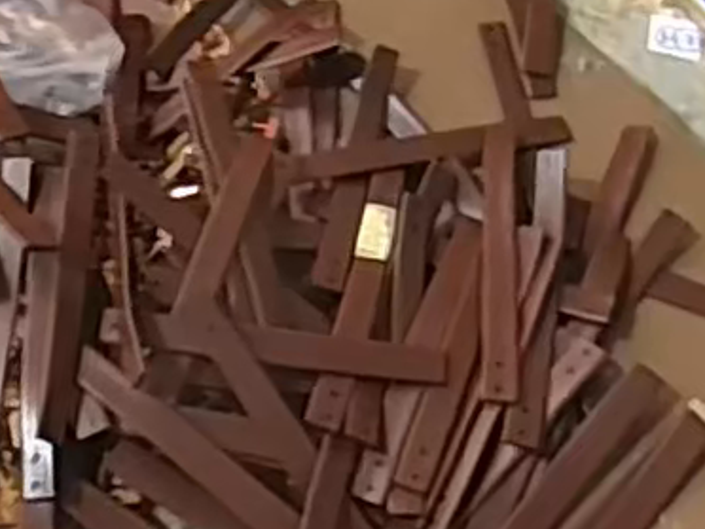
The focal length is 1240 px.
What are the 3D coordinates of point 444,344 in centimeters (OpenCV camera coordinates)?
(2.6, 2.2, 35.9)

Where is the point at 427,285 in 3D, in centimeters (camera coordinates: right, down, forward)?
(2.2, 0.5, 37.2)

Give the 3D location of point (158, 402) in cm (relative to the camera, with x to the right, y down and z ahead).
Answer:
(-5.3, 3.6, 33.6)

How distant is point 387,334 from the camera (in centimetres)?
35.9

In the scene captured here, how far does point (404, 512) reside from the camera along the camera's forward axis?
1.122 ft

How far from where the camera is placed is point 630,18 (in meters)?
0.435

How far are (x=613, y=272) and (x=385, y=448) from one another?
0.091 m

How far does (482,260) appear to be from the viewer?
37.3cm

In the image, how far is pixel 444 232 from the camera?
0.385m

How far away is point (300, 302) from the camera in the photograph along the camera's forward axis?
1.191 ft

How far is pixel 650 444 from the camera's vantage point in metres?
0.359

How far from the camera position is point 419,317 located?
0.364 meters

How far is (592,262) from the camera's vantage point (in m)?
0.380
